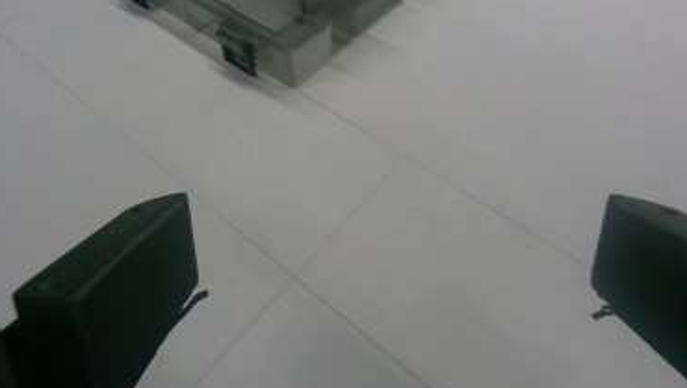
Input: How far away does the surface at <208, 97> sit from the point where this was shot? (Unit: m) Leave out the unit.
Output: 0.261
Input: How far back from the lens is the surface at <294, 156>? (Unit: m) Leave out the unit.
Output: 0.235
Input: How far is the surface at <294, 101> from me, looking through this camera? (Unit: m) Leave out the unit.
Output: 0.257
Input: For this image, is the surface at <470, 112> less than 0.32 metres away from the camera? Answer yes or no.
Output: Yes.
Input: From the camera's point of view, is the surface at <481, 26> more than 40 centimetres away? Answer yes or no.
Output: No.
